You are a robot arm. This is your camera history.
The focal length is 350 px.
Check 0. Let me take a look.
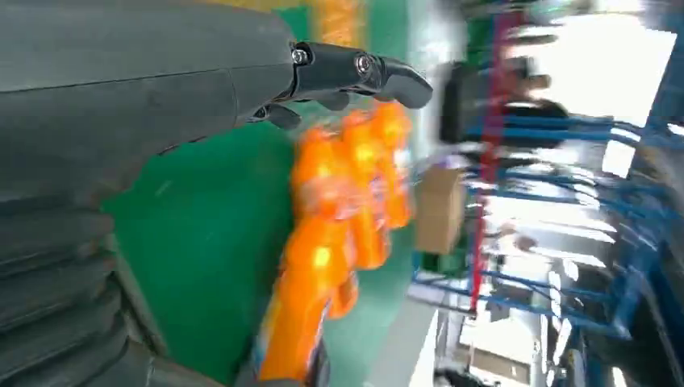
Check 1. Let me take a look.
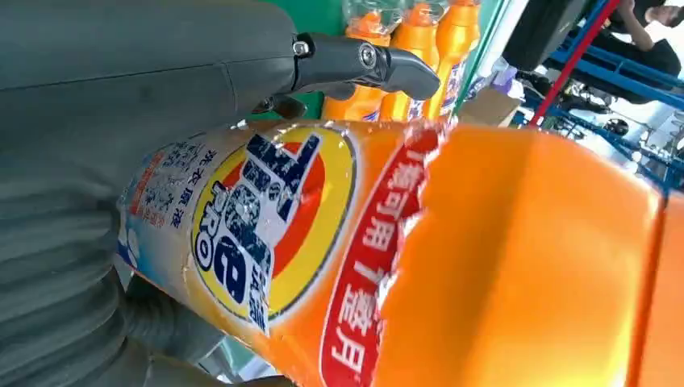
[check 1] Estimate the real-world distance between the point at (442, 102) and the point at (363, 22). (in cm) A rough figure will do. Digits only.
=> 27
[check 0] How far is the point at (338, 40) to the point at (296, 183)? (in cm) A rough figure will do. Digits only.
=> 24
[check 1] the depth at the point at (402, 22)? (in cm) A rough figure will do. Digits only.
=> 42
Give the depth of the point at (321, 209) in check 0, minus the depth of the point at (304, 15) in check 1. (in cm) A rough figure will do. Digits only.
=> 9
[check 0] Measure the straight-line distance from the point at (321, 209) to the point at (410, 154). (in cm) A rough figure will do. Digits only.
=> 58
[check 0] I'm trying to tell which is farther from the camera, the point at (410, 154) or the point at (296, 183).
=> point at (410, 154)
